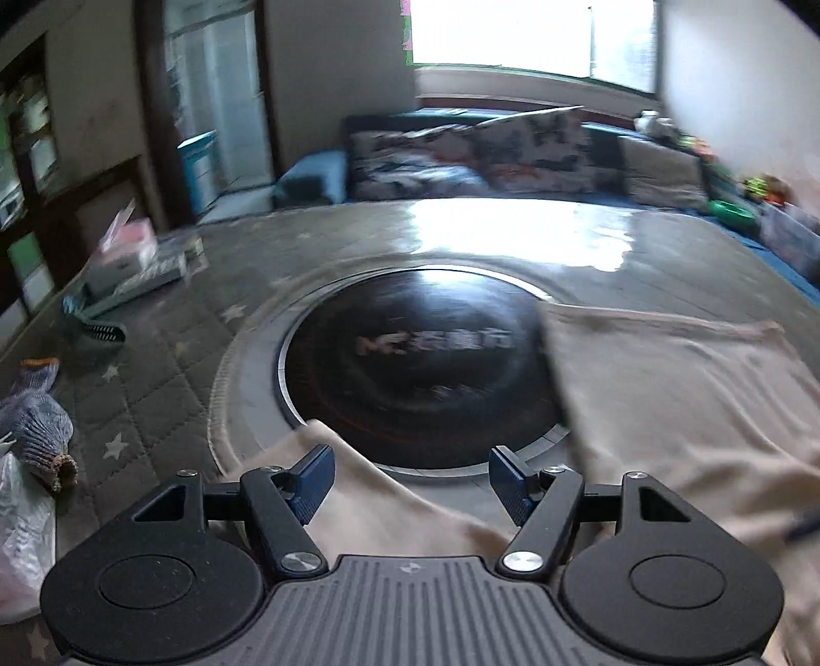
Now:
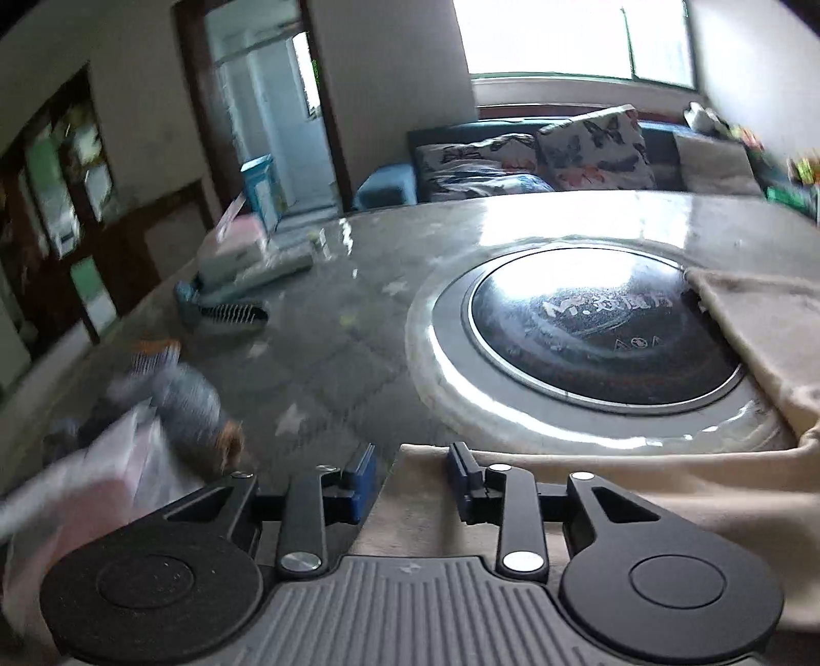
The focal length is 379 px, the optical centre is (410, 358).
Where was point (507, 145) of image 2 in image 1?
[442, 137]
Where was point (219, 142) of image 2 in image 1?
[160, 119]
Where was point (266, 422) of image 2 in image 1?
[100, 446]
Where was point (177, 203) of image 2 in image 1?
[111, 182]
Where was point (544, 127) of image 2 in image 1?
[483, 121]
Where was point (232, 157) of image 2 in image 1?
[170, 135]
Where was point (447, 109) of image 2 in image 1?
[387, 97]
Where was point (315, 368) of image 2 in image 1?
[144, 396]
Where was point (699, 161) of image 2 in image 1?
[644, 166]
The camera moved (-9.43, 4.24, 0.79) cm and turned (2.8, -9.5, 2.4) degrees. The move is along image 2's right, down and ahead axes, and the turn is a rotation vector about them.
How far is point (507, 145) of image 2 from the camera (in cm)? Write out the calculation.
Match in image 1: (442, 137)
Lens distortion: too large to triangulate
Depth by eye ≈ 160.8 cm
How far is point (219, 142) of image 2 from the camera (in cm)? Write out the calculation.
Match in image 1: (160, 119)
Lens distortion: too large to triangulate
Depth by eye ≈ 185.5 cm
